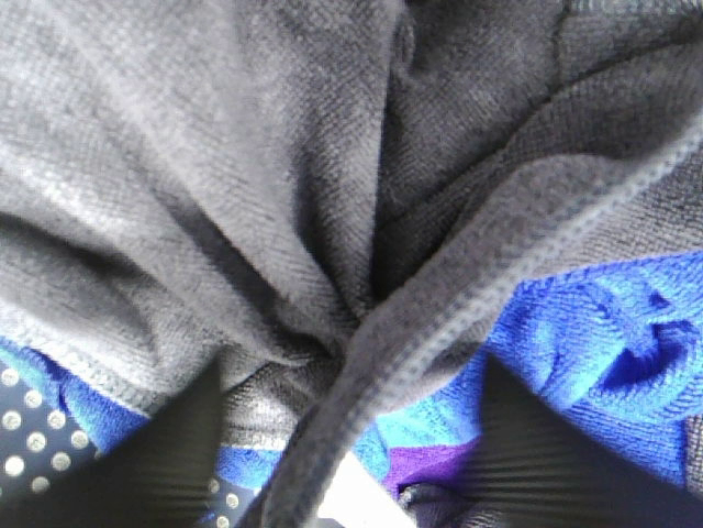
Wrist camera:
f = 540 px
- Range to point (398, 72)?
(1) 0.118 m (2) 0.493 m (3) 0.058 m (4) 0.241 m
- (1) 0.118 m
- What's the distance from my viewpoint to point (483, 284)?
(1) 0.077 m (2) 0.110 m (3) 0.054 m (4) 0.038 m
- (1) 0.077 m
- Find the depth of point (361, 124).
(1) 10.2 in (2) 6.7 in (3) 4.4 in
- (3) 4.4 in
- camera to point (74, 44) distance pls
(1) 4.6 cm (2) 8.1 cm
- (2) 8.1 cm
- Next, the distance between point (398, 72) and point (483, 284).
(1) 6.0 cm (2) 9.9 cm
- (1) 6.0 cm
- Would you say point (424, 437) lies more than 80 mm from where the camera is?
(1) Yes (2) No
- (1) Yes
